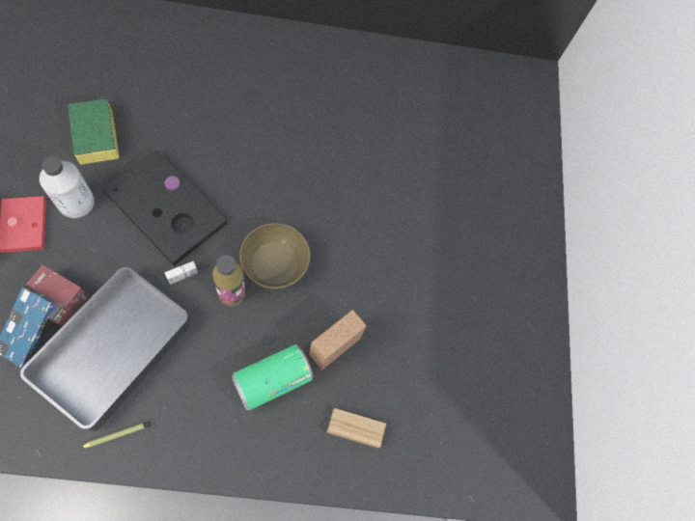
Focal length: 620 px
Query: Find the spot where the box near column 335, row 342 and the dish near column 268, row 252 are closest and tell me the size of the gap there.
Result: about 4.3 inches
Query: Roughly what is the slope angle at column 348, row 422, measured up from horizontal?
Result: about 0°
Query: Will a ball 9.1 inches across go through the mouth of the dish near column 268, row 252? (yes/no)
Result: no
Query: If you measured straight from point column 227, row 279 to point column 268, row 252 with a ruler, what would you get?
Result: about 6.4 inches
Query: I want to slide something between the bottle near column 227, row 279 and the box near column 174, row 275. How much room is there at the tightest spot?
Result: about 1.9 inches
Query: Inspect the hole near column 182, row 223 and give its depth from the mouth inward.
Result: about 0.7 inches
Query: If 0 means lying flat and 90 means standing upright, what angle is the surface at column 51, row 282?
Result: about 0°
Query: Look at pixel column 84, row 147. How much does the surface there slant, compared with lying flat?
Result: about 2°
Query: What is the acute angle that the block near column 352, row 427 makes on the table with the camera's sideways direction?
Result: about 16°
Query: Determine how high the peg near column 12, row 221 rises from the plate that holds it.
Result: about 0.4 inches
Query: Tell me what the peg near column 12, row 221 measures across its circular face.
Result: about 0.6 inches
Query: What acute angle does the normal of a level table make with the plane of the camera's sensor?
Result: about 68°
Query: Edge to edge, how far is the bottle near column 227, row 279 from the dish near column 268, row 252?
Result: about 0.4 inches
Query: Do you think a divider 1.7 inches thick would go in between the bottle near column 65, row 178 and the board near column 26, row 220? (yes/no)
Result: no
